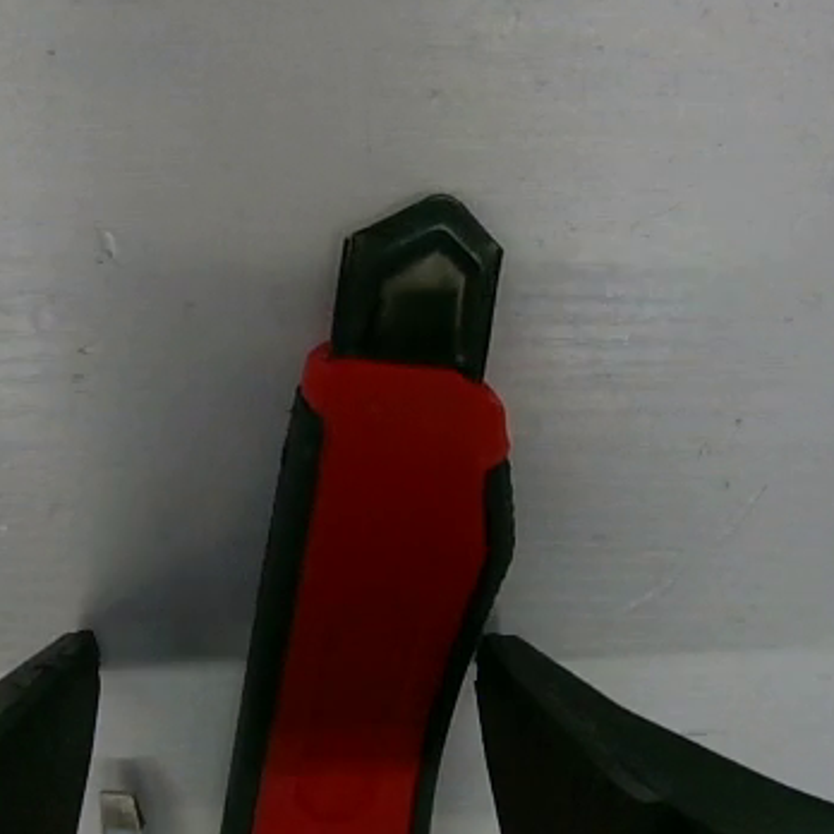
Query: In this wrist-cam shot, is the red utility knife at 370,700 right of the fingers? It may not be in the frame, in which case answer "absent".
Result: Yes
